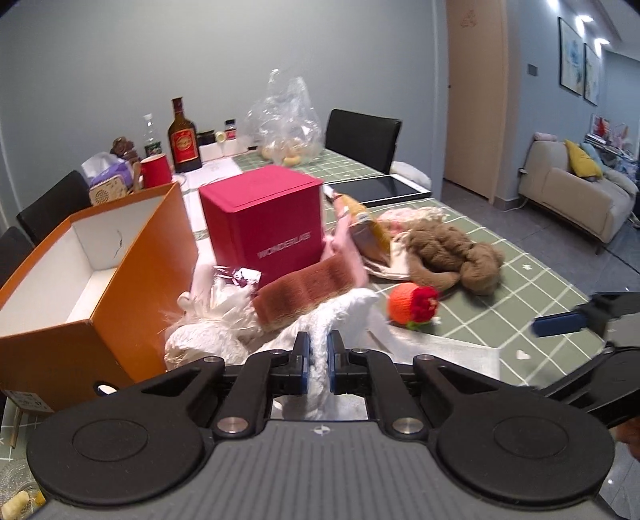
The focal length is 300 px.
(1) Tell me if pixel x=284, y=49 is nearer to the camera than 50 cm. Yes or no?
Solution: no
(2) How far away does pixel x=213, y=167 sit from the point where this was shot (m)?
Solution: 0.885 m, roughly.
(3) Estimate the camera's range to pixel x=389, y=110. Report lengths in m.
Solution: 1.268 m.
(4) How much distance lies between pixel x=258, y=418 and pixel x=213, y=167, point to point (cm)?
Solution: Looks like 95.8 cm.
